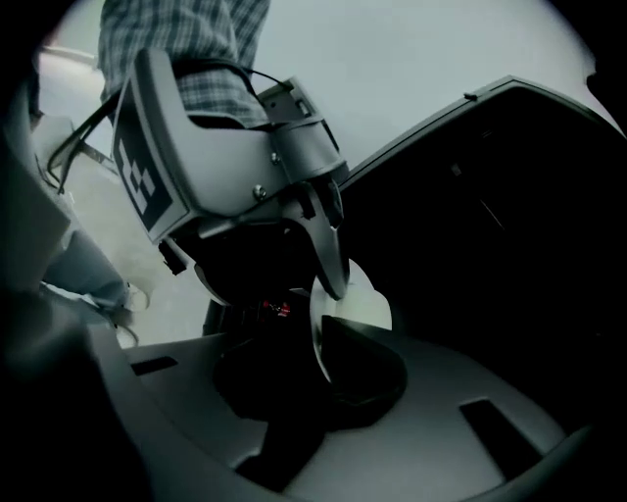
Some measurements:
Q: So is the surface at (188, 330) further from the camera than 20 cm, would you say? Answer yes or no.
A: yes
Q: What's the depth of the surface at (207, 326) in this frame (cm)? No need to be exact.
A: around 48 cm
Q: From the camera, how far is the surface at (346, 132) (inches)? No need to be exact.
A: around 15 in
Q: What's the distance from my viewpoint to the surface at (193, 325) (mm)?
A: around 471 mm
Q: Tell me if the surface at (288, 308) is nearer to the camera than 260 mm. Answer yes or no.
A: no
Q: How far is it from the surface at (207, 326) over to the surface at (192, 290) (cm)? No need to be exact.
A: around 17 cm
